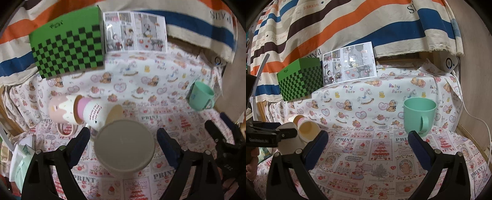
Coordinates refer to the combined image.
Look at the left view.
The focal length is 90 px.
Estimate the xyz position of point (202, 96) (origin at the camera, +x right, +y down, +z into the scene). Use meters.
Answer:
(0.265, -0.020, 0.228)

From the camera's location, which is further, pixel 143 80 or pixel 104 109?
pixel 143 80

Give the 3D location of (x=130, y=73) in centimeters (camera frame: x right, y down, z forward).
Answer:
(2.1, -7.5, 23.0)

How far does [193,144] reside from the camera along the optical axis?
0.613 ft

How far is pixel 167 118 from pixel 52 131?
35.6 cm

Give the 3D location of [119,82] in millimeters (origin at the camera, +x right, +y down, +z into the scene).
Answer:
(-8, -54, 249)

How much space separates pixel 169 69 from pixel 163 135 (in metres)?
0.205

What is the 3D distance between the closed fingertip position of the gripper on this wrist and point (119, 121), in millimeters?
13

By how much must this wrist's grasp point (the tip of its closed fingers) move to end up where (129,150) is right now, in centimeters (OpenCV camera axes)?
(0.8, 1.8, -3.5)

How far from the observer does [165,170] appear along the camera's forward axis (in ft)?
0.500

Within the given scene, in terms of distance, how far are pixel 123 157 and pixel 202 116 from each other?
337mm

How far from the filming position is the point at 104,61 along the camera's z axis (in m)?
0.208

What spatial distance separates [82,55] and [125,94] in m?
0.164

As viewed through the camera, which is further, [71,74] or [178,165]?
[71,74]

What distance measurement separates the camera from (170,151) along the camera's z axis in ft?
0.238

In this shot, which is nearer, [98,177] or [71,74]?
[98,177]

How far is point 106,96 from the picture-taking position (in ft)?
0.902

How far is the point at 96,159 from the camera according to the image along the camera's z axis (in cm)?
17.8

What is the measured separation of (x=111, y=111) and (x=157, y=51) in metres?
0.263

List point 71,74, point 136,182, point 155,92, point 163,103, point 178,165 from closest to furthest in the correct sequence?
point 178,165, point 136,182, point 71,74, point 155,92, point 163,103

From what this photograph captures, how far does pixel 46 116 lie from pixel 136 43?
0.404m

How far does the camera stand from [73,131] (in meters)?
0.210

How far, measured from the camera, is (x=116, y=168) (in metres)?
0.080

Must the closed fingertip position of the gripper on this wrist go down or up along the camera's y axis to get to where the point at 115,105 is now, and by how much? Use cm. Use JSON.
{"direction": "up", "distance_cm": 3.0}

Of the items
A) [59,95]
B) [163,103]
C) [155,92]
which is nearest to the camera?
[59,95]

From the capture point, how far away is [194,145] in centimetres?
18.4

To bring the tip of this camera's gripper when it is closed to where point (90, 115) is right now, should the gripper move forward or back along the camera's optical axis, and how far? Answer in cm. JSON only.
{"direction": "forward", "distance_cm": 6.3}
